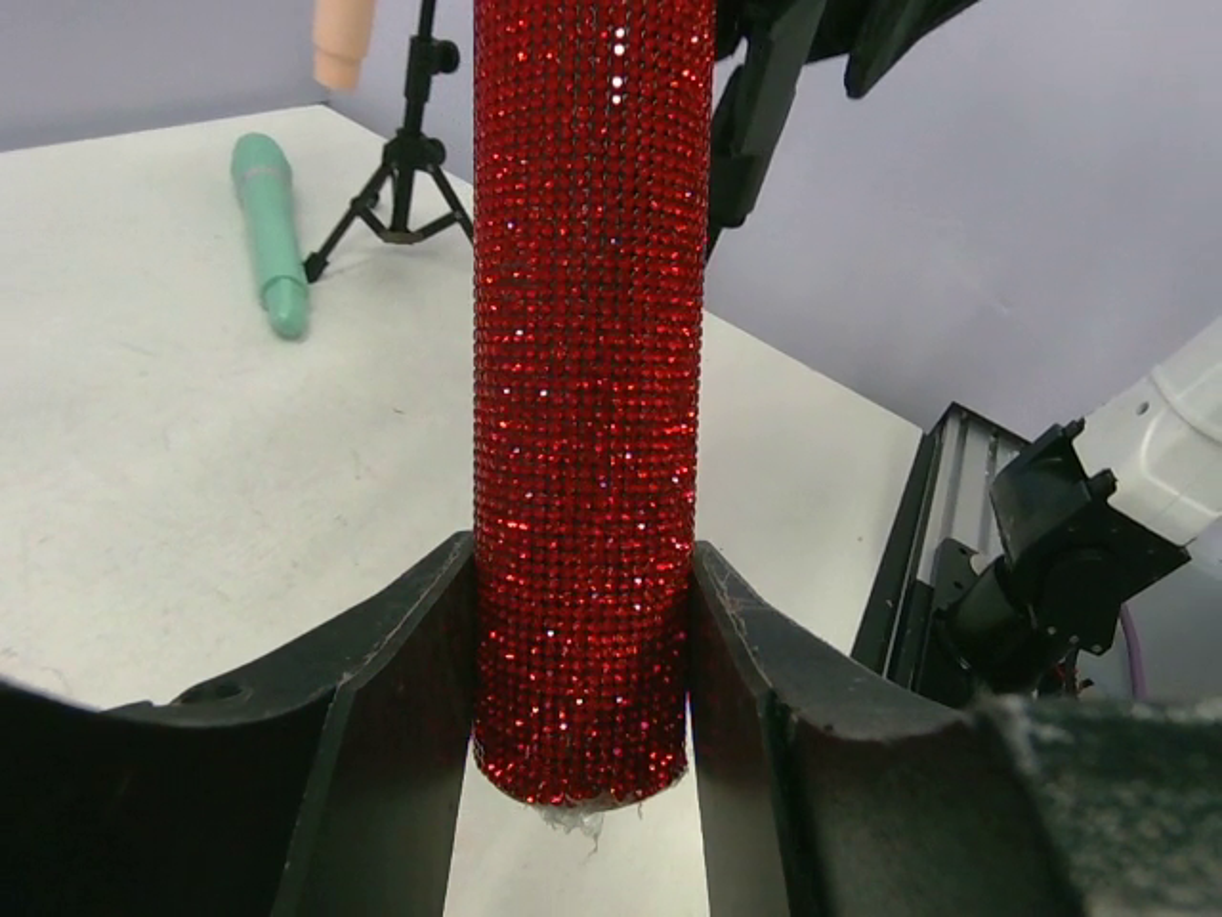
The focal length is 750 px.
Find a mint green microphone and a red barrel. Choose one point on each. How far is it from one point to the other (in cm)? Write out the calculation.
Mint green microphone: pixel (266, 230), depth ≈ 53.2 cm
Red barrel: pixel (587, 384), depth ≈ 11.1 cm
Offset in the image plane ≈ 28.7 cm
Depth offset = 53.2 - 11.1 = 42.1 cm
Distance = √(offset in the image plane² + depth offset²) = √(28.7² + 42.1²) = 51.0 cm
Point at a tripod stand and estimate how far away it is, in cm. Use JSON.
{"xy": [401, 184], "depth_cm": 56.7}
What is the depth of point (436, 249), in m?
0.640
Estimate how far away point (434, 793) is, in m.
0.109
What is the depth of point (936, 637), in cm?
45.6
